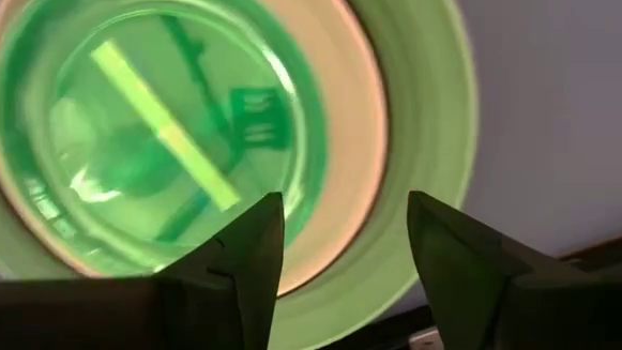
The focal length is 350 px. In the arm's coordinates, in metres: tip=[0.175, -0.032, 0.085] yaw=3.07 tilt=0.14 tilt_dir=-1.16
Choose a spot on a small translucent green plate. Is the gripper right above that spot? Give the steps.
Small translucent green plate: pixel (209, 104)
Going straight down, the gripper lands at: (343, 166)
Gap right in the picture ≈ -0.068 m
Gap up in the picture ≈ 0.028 m
Picture right, in the arm's axes = (cos(yaw), sin(yaw)) = (cos(3.07), sin(3.07)) = (-0.997, 0.072)
Picture up, in the arm's axes = (-sin(yaw), cos(yaw)) = (-0.072, -0.997)
Move = gap right * picture right + gap up * picture up = -0.068 * (-0.997, 0.072) + 0.028 * (-0.072, -0.997) = (0.066, -0.033) m
Goal = tip + move = (0.175, -0.032) + (0.066, -0.033) = (0.241, -0.065) m
Distance to move = sqrt(0.066^2 + (-0.033)^2) = 0.074 m
Lined up (within 0.02 m)? 0.074 >= 0.02, so no
